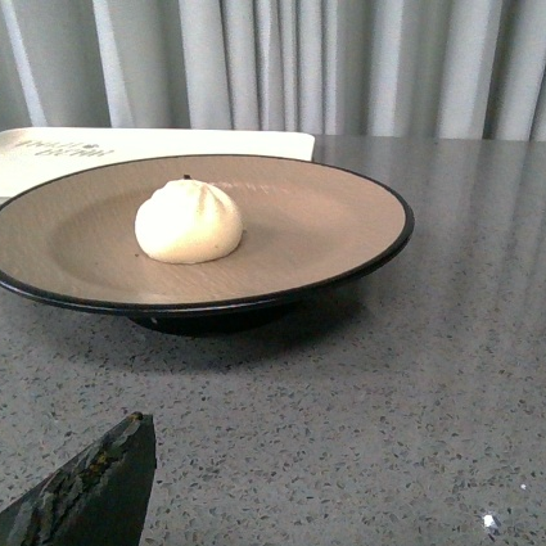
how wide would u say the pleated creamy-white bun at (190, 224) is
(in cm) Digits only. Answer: 5.7
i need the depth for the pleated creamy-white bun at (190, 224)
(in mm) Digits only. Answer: 265
